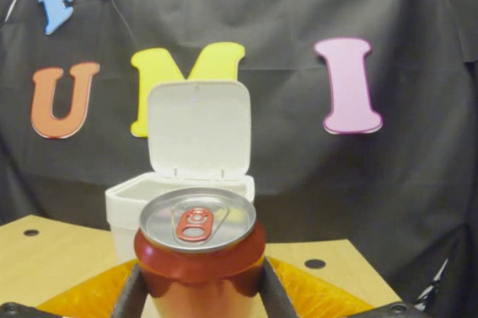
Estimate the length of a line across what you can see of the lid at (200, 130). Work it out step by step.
Real size ≈ 19.3 cm
Edges: (147, 130), (249, 130)
Apparent size = 249 - 147 = 102 px
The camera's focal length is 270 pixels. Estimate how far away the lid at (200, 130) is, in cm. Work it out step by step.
Distance = focal length × real size / apparent size = 270 × 19.3 / 102 = 51.1 cm
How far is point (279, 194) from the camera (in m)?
0.706
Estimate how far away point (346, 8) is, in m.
0.628
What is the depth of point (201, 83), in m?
0.477
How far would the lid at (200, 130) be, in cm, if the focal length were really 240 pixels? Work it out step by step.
Distance = focal length × real size / apparent size = 240 × 19.3 / 102 = 45.4 cm
